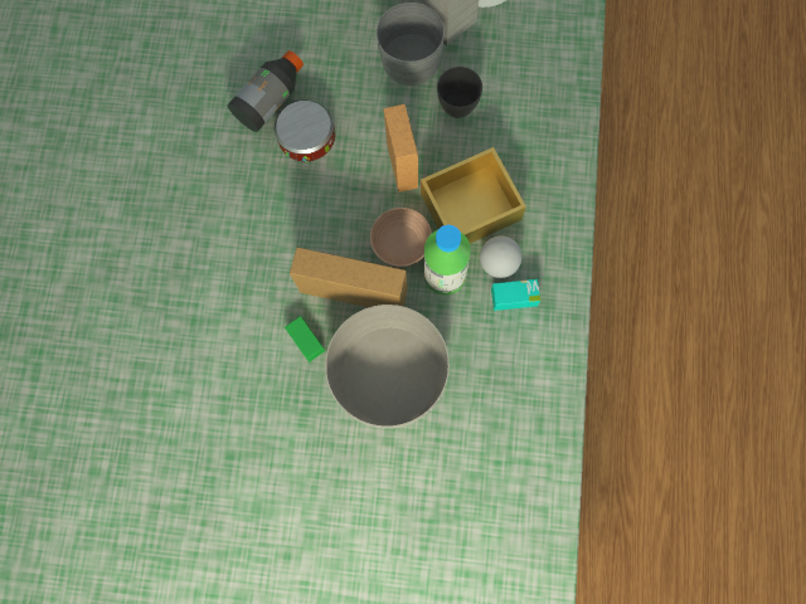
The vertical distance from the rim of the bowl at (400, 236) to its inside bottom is 2 centimetres.
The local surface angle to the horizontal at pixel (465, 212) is 0°.
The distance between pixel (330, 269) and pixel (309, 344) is 11 centimetres.
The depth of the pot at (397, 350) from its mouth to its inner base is 8 centimetres.
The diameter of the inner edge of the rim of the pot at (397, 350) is 15 centimetres.
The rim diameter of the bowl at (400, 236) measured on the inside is 8 centimetres.
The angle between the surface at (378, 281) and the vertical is 90°.
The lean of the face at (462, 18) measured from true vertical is 0°.
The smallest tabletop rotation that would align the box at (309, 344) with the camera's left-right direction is 54°.
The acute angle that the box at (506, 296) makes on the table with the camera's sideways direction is 6°.
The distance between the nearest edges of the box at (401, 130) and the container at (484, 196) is 1 centimetre.
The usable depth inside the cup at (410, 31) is 7 centimetres.
